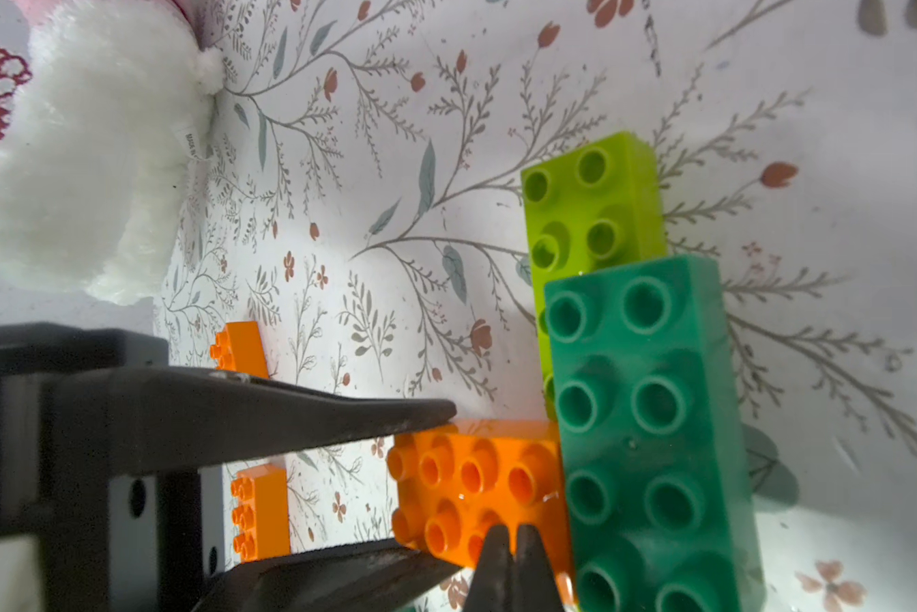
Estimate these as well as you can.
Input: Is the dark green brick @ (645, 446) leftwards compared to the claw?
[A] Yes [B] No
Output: B
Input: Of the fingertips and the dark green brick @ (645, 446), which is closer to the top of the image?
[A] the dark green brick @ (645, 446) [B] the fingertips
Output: A
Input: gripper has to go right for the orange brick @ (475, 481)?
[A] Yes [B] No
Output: B
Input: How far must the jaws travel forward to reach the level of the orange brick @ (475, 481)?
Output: 0.014 m
